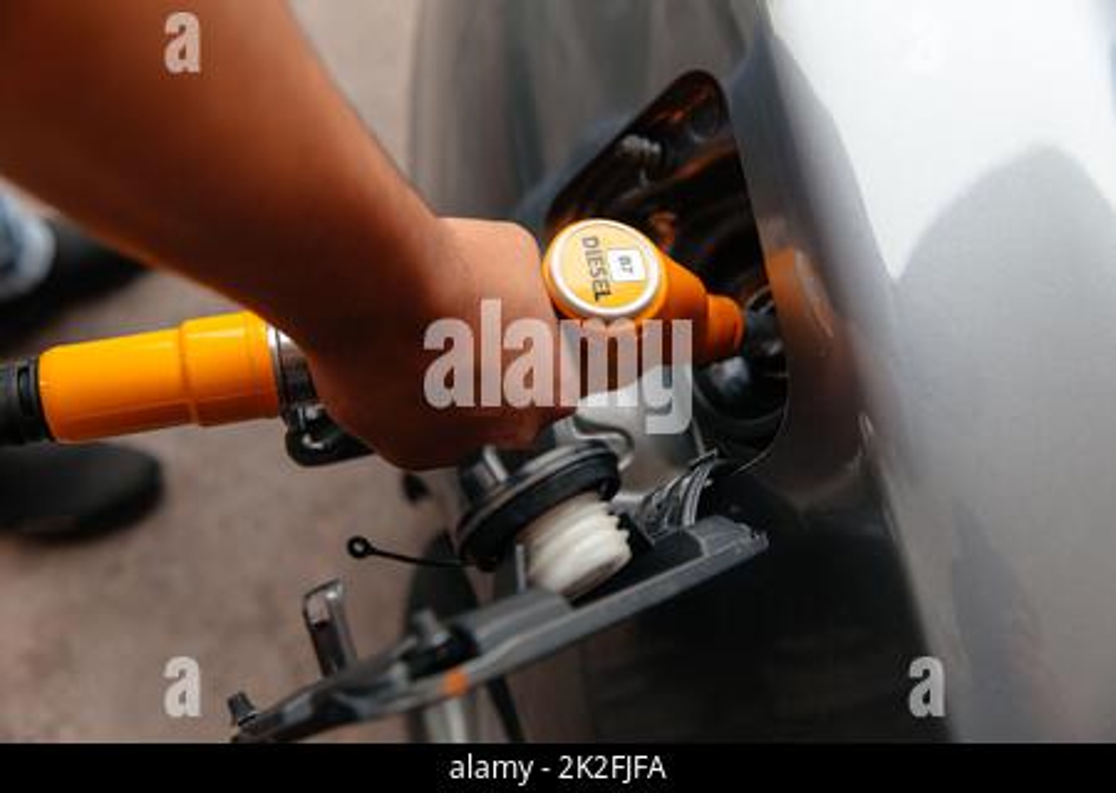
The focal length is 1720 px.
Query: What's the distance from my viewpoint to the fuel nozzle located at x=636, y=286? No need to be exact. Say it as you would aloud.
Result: Thirty-five inches
